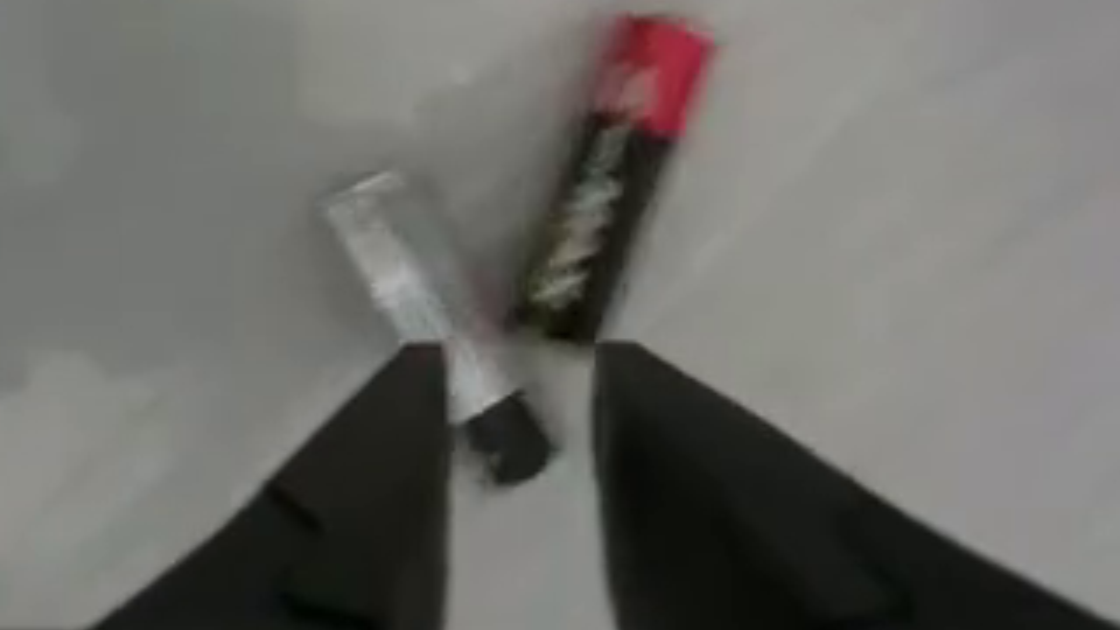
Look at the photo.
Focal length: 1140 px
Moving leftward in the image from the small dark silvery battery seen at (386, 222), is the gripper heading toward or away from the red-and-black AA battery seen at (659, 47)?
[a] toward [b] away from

[b]

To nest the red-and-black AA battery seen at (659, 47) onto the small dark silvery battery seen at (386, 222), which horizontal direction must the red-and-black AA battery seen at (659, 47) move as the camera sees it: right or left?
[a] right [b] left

[b]

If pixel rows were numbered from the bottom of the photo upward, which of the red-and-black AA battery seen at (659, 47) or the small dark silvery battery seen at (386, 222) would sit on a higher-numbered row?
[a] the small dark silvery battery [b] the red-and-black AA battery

[b]

